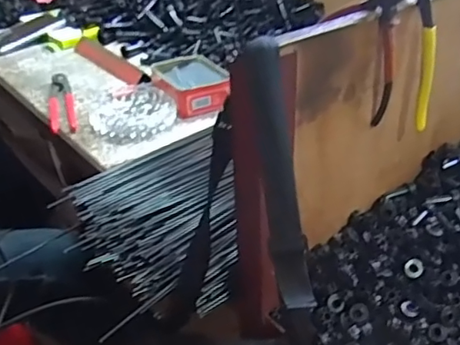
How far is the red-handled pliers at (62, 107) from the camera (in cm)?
89.5
